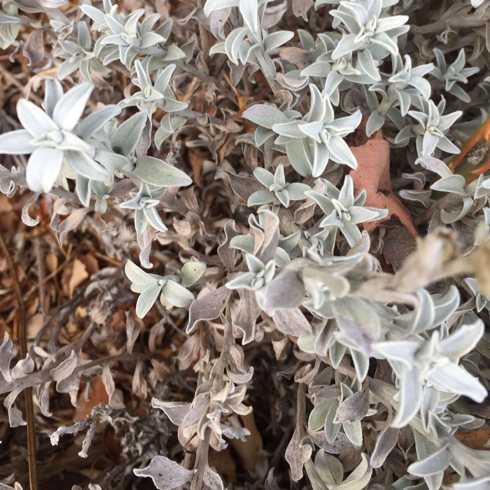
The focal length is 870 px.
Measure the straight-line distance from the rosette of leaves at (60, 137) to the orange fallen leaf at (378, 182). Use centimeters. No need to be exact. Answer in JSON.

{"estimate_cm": 13}

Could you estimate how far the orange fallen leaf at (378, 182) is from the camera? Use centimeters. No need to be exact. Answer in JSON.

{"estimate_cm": 32}

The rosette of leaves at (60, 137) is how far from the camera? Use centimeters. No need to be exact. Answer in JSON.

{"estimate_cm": 23}

